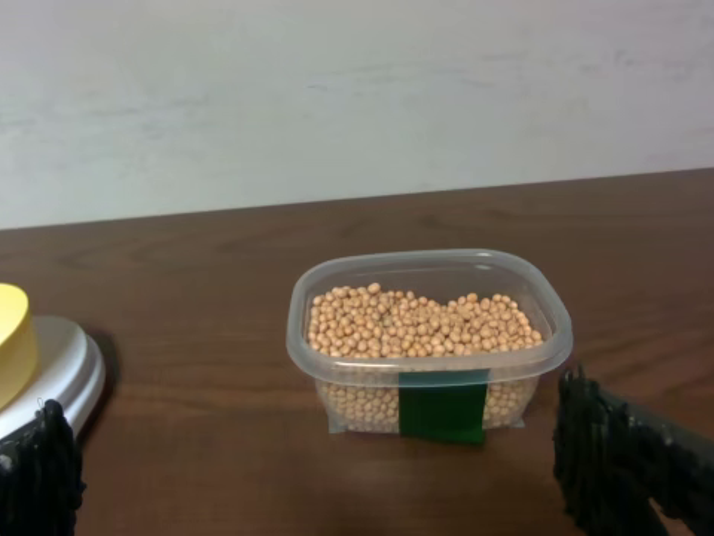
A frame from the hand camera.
What's the approach distance from the fingertips to the green tape strip at column 441, row 410? Use inches.

5.6 inches

can u tell if the green tape strip at column 441, row 410 is left or right of gripper

right

